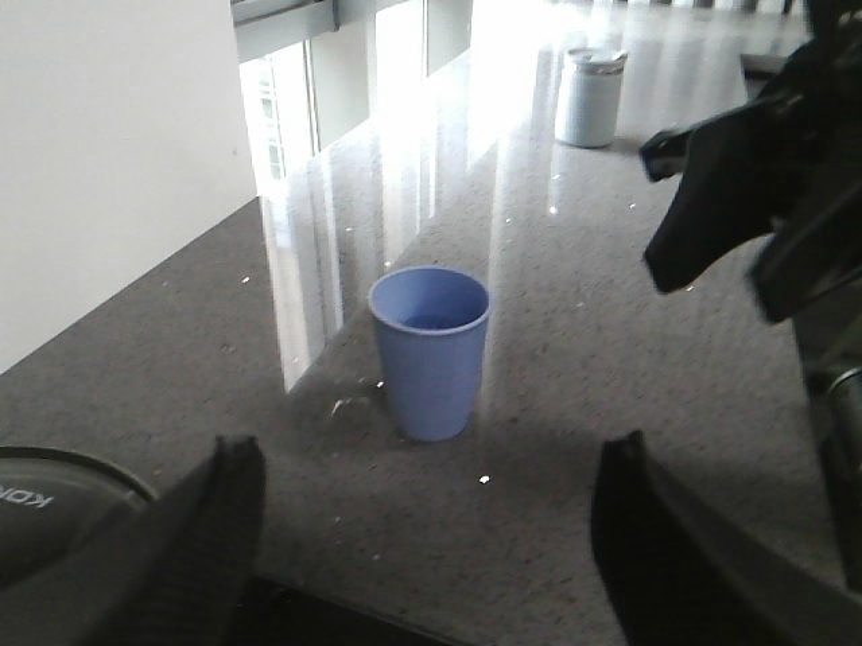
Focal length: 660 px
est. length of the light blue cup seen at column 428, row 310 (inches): 4.9
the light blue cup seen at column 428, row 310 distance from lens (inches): 18.9
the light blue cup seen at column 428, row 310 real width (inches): 2.8
